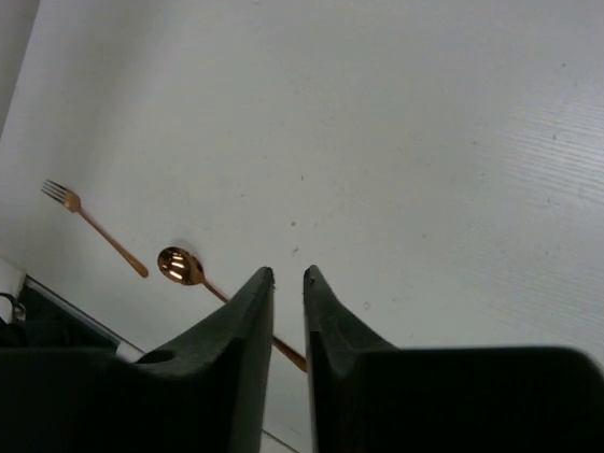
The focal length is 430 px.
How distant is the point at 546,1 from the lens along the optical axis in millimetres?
344

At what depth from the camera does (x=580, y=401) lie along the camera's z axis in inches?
1.22

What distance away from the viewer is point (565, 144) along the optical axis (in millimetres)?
333

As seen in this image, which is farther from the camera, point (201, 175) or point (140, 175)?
point (140, 175)

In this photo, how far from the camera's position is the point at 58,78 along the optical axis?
60.4cm

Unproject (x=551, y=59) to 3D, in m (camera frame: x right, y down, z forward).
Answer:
(0.204, -0.136, 0.340)

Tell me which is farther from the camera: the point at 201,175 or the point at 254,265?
the point at 201,175

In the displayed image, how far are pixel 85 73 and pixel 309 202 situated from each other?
39.0 cm

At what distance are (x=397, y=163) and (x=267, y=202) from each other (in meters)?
0.140

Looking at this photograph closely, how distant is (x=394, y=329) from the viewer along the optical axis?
384 mm

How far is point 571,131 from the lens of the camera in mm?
332

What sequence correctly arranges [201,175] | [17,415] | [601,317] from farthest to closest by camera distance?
[201,175]
[601,317]
[17,415]

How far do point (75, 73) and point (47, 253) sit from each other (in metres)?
0.254

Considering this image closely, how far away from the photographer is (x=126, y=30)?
55.0 cm

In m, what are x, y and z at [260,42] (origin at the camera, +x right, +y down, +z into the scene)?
(-0.046, -0.200, 0.458)

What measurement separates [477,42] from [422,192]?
138 millimetres

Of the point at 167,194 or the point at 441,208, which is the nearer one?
the point at 441,208

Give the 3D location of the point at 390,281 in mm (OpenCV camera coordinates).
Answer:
(80, 50, 387)

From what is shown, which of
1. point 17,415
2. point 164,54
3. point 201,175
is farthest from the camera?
point 164,54

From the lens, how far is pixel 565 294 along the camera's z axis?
0.329 m

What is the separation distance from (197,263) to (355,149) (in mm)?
214

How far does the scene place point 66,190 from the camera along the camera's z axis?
57.8 cm

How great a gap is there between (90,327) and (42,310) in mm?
97
